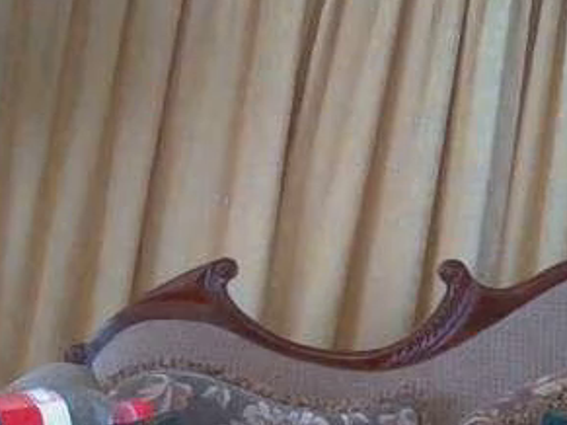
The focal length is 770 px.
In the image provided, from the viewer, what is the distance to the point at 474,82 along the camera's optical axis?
7.752ft

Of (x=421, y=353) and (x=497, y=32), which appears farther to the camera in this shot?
(x=497, y=32)

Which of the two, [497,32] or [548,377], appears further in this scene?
[497,32]

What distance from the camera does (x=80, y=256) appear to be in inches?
94.91

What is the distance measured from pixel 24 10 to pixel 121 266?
2.734ft

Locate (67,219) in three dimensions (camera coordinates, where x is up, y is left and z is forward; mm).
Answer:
(-23, 661, 2403)

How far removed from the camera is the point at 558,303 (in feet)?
5.980

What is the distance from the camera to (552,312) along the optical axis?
1.816 metres

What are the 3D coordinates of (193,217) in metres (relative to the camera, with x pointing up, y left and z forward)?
(-0.017, 0.275, 2.419)

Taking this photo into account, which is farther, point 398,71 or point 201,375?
point 398,71

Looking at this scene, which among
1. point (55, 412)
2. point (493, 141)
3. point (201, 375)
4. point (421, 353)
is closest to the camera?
point (55, 412)

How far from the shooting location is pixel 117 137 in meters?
2.407

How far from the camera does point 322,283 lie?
2380 mm

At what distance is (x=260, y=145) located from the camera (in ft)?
7.782

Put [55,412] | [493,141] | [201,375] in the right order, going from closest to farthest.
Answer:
[55,412] → [201,375] → [493,141]

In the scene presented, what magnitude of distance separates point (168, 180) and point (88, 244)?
12.52 inches

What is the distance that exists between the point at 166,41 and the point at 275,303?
34.34 inches

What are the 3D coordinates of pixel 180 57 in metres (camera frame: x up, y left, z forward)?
(0.475, 0.314, 2.414)

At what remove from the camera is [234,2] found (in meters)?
2.420

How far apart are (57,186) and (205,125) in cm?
49.0

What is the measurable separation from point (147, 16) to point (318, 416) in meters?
1.390

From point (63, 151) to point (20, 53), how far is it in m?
0.323

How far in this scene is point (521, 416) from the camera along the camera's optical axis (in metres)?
1.575
